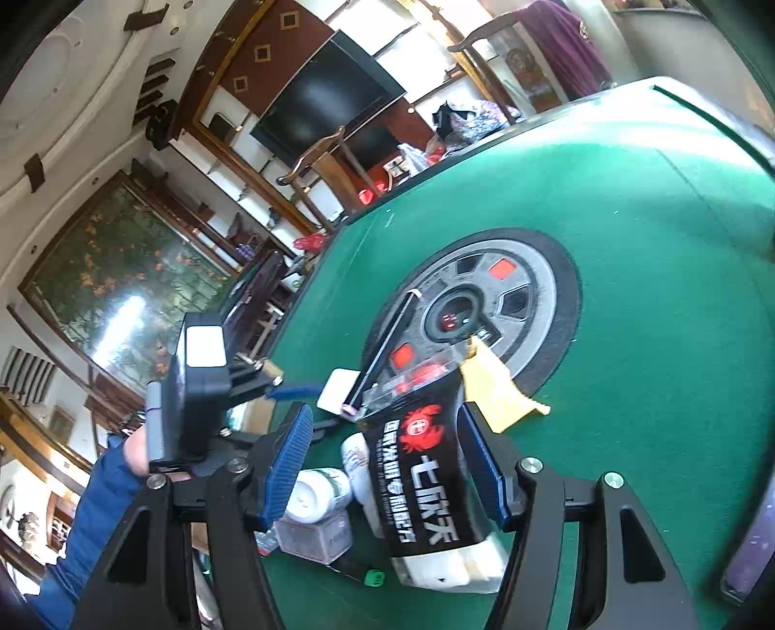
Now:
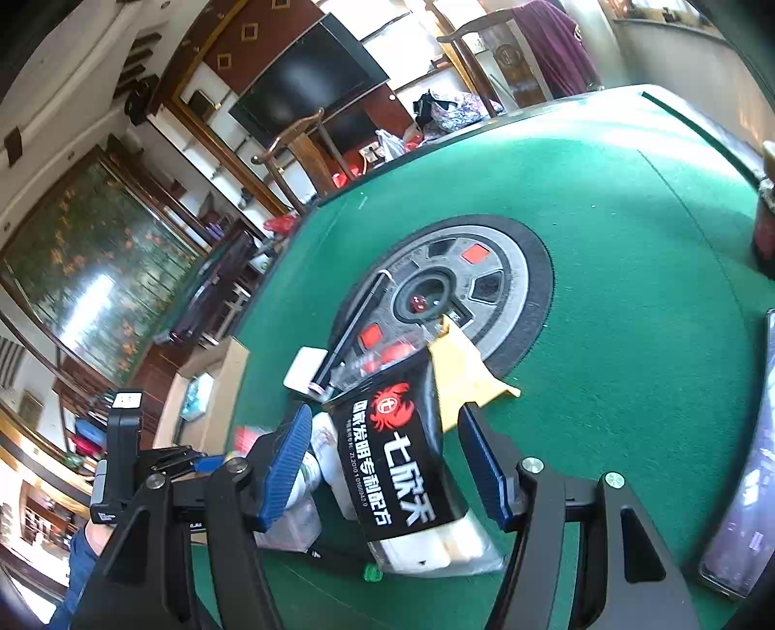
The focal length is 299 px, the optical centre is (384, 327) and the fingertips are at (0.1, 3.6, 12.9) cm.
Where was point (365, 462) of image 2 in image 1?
[393, 482]
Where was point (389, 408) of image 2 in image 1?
[419, 430]
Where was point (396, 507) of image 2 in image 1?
[421, 527]
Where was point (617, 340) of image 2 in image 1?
[645, 351]
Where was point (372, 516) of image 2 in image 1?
[397, 534]
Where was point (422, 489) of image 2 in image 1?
[446, 512]
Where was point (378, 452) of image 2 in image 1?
[406, 473]
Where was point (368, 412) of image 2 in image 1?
[399, 433]
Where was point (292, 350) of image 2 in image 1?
[326, 371]
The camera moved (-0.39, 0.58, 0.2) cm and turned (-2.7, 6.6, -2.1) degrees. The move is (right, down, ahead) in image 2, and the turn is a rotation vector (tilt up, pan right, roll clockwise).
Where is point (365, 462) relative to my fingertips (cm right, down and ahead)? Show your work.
Match in image 1: (393, 482)
Lens distortion: too large to triangulate
Depth by eye ≈ 13.6 cm
Right of the camera ≈ -0.9 cm
Down from the camera ≈ 6.6 cm
From the fingertips = (right, down, depth) - fingertips = (-0.9, 6.6, 13.6) - (0.1, 3.6, 12.9) = (-1.0, 3.0, 0.7) cm
If I closed now, would that point be between the fingertips? no
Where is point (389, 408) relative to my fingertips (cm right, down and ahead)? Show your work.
Match in image 1: (419, 430)
Lens distortion: small
Corrected for the turn = (419, 430) rotated by (2.7, -6.6, 2.1) degrees = (381, 414)
Shift in x = 381 - 389 = -8 px, too small to triangulate
Depth by eye ≈ 14.4 cm
Right of the camera = (x - centre x) × depth / focal length = (389 - 384) × 14.4 / 299 = 0.2 cm
Down from the camera = (y - centre y) × depth / focal length = (408 - 327) × 14.4 / 299 = 3.9 cm
From the fingertips = (right, down, depth) - fingertips = (0.2, 3.9, 14.4) - (0.1, 3.6, 12.9) = (0.1, 0.3, 1.5) cm
If I closed now, would that point be between the fingertips? maybe
